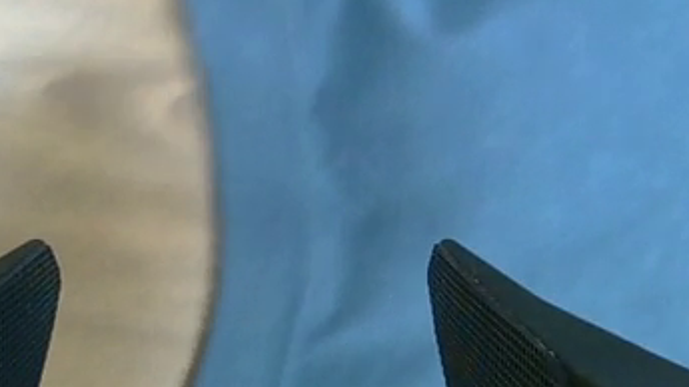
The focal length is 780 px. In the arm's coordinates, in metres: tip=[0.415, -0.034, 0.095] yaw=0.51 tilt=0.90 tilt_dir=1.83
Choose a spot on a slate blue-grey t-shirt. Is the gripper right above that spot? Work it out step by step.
Slate blue-grey t-shirt: at (582, 36)
Spot straight below the gripper: (167, 211)
Gap right in the picture ≈ 0.144 m
Gap up in the picture ≈ 0.056 m
Picture right, in the arm's axes = (cos(yaw), sin(yaw)) = (cos(0.51), sin(0.51)) = (0.873, 0.488)
Picture up, in the arm's axes = (-sin(yaw), cos(yaw)) = (-0.488, 0.873)
Move = gap right × picture right + gap up × picture up = 0.144 × (0.873, 0.488) + 0.056 × (-0.488, 0.873) = (0.098, 0.119) m
New position = tip + move = (0.415, -0.034) + (0.098, 0.119) = (0.513, 0.085) m
Length of the move = √(0.098² + 0.119²) = 0.154 m
Lined up (within 0.02 m)? 0.154 ≥ 0.02, so no
